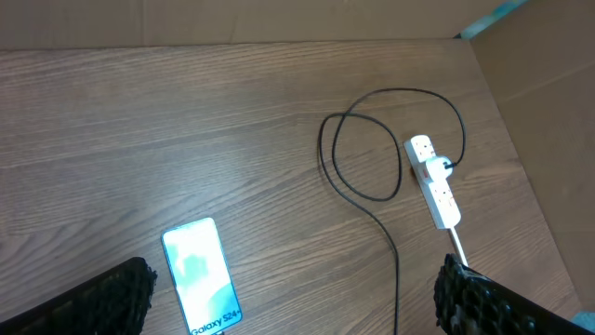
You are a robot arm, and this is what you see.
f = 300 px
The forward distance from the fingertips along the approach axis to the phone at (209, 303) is 23.0 centimetres.
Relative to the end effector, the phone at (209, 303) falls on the left.
